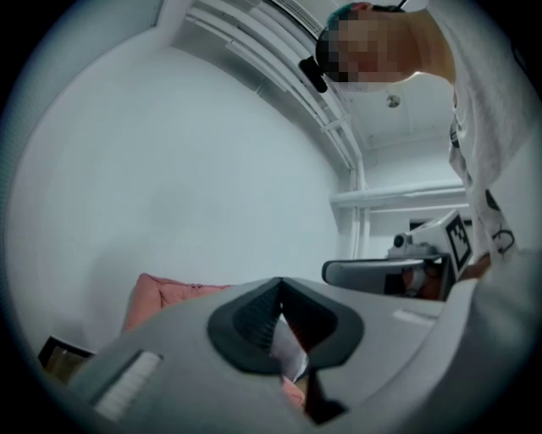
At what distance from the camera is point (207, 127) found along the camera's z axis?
768mm

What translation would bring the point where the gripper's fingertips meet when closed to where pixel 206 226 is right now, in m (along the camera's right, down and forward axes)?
(-0.460, 0.017, 0.664)

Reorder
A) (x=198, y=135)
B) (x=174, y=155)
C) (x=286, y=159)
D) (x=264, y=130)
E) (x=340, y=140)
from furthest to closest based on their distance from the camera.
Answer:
(x=340, y=140), (x=286, y=159), (x=264, y=130), (x=198, y=135), (x=174, y=155)

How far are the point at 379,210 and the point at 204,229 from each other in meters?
2.390

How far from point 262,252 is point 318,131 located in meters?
2.092

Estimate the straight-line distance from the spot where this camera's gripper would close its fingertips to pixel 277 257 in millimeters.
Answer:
1111

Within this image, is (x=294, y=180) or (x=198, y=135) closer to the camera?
(x=198, y=135)

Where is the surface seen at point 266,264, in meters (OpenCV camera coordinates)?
(-0.078, 0.431, 1.076)

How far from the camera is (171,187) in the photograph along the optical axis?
632mm

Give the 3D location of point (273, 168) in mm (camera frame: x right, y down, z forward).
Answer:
(-12, -464, 1192)

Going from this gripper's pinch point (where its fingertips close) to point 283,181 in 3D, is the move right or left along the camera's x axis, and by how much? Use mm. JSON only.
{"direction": "right", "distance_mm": 74}

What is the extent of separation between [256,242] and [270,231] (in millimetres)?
174

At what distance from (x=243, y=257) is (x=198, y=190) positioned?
1.903 ft

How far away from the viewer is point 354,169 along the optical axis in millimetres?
1971

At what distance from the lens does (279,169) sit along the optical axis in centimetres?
123.8

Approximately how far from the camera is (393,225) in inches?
60.49

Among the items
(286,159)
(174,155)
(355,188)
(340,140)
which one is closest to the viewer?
(174,155)

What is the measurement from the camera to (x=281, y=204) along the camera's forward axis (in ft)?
4.047

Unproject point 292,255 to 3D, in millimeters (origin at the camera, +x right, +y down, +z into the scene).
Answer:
(184, 421, 1310)

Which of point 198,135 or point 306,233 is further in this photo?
point 306,233

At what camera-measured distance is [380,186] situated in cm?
166.3

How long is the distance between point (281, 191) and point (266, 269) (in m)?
0.757

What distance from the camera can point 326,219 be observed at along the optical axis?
72.66 inches

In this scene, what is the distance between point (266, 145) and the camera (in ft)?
3.748

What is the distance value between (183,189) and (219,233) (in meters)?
0.373

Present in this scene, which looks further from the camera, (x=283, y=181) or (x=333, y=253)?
(x=333, y=253)

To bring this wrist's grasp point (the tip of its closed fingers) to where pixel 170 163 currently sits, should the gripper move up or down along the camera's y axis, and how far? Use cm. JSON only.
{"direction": "up", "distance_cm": 37.9}
